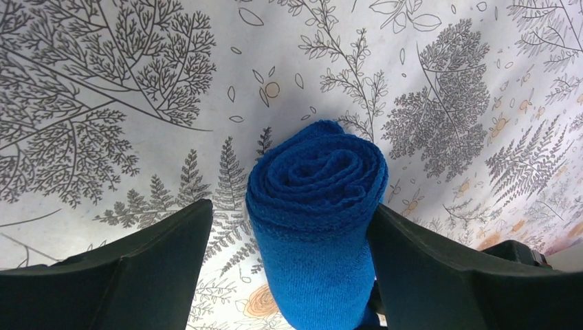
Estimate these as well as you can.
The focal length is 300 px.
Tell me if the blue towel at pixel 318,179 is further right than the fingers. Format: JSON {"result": true}
